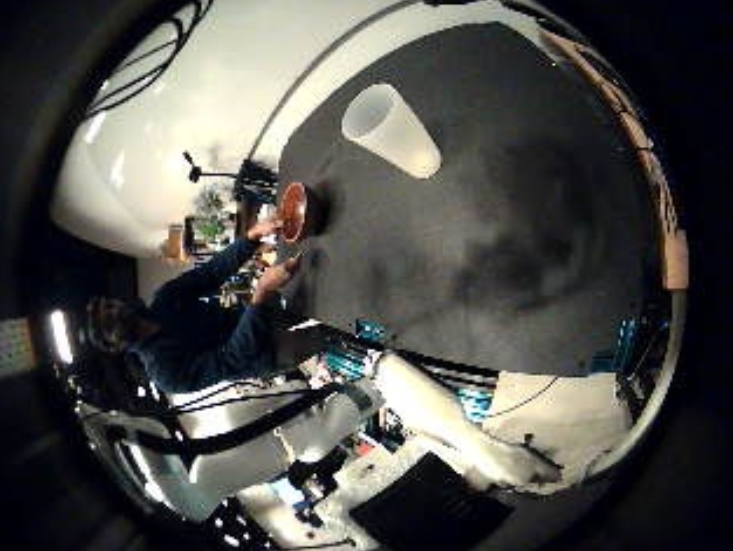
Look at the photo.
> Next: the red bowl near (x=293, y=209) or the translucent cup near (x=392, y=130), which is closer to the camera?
translucent cup
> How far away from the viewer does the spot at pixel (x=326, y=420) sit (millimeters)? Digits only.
311
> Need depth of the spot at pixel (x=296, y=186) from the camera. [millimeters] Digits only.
498
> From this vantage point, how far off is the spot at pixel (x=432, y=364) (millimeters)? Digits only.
416
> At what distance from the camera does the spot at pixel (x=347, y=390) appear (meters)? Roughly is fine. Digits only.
0.40
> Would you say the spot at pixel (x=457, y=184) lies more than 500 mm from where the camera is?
No.
